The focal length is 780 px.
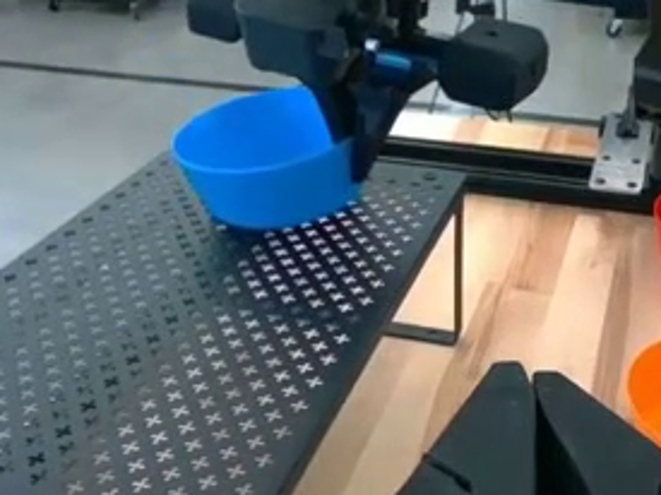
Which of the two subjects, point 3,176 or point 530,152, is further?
point 3,176

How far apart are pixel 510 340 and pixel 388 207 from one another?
164 millimetres

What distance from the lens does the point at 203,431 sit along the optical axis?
33.7 cm

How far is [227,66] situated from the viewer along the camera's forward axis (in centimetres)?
374.1

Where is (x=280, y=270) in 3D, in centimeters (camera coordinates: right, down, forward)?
(-2.5, 1.3, 43.4)

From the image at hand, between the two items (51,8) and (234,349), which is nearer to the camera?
(234,349)

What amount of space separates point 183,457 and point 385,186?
23.9 cm

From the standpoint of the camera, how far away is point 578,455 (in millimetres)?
76

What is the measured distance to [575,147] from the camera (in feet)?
2.721

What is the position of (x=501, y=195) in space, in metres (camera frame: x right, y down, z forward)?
(0.171, -0.051, 0.761)

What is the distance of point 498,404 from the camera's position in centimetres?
8.9

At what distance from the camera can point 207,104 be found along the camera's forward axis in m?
3.358

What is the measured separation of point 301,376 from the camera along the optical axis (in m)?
0.360

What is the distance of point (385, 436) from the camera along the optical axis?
1.658 feet

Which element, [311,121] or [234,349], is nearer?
[234,349]

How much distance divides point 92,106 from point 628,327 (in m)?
3.149

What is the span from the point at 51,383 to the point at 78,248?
4.61 inches
